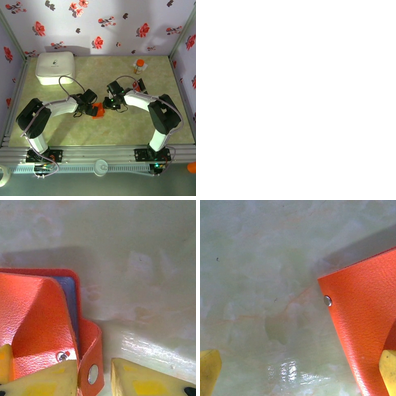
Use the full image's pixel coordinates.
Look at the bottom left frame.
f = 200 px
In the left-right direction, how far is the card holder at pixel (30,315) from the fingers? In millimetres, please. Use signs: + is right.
-36
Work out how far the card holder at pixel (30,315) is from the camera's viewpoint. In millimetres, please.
115
